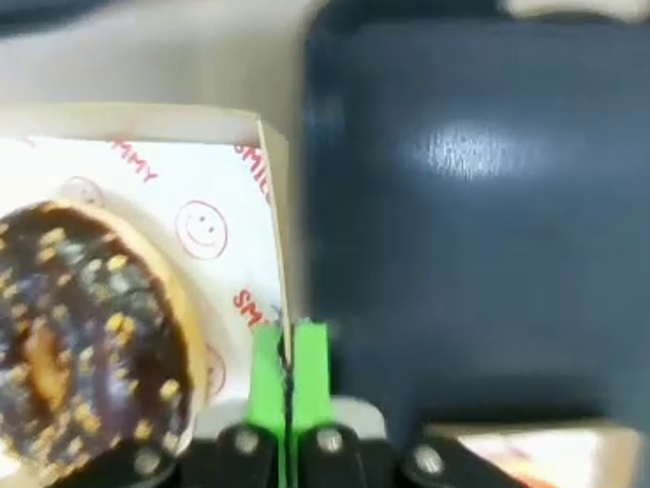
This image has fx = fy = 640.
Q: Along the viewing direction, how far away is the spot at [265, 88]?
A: 31.7cm
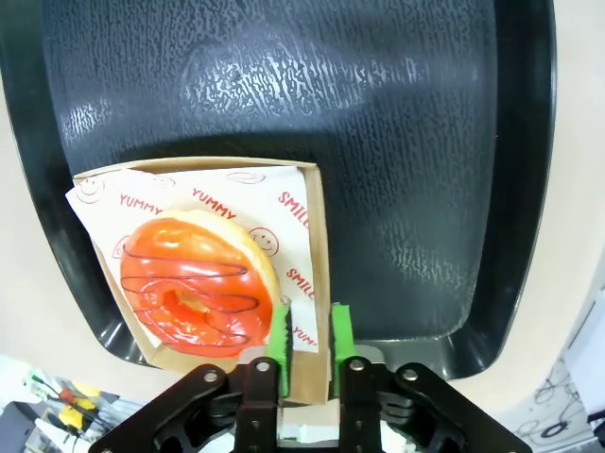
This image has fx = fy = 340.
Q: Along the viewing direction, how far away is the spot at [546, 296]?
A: 19.1cm
